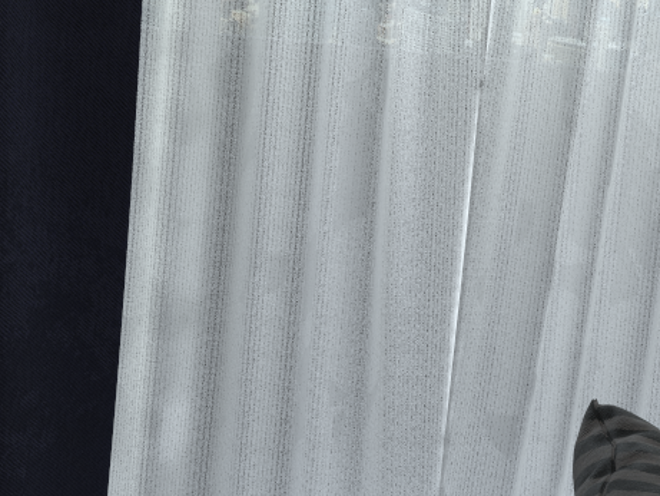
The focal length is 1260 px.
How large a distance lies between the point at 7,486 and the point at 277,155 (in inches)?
26.0

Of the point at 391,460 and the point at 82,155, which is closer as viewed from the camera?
the point at 82,155

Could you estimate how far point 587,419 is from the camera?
167 centimetres

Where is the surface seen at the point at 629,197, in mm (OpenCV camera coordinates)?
(564, -95, 2343)

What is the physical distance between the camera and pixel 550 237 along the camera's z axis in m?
2.23

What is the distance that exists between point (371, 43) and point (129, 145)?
426 millimetres

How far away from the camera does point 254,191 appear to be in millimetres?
2127

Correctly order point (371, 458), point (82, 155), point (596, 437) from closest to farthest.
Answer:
point (596, 437) → point (82, 155) → point (371, 458)

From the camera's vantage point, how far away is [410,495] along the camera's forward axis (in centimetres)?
230

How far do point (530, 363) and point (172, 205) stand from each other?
70 cm

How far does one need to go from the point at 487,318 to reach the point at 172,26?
770 mm

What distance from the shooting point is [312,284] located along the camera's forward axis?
2181 mm

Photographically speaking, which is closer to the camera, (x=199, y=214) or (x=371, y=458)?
(x=199, y=214)

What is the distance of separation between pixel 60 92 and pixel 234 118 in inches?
10.5

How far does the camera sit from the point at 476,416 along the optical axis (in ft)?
7.64

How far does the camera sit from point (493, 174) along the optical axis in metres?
2.23

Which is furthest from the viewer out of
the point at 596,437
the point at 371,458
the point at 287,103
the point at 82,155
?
the point at 371,458

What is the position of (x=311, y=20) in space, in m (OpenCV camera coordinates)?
(-0.03, -0.37, 2.06)

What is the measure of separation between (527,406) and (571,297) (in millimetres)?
218

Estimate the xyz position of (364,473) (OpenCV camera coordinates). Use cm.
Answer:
(6, 39, 223)

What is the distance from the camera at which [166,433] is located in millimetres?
2167

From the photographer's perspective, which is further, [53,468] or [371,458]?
[371,458]

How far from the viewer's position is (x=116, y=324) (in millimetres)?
2021
